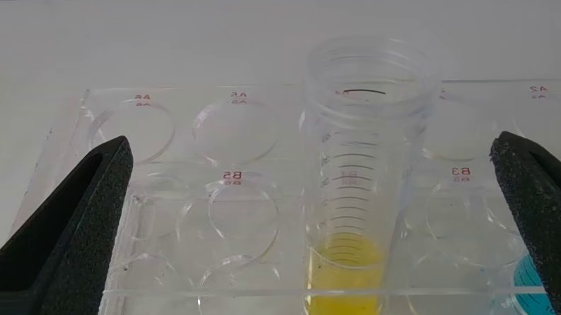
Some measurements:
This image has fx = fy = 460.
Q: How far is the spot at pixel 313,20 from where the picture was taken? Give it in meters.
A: Roughly 0.312 meters from the viewpoint.
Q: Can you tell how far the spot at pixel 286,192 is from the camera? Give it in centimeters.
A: Around 22.9 centimeters.
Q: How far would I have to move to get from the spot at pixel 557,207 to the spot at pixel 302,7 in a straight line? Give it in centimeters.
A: I get 26.0 centimeters.
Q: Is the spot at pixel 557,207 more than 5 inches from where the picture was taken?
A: no
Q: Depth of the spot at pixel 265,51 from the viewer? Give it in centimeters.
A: Approximately 29.3 centimeters.
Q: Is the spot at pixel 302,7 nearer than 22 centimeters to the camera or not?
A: no
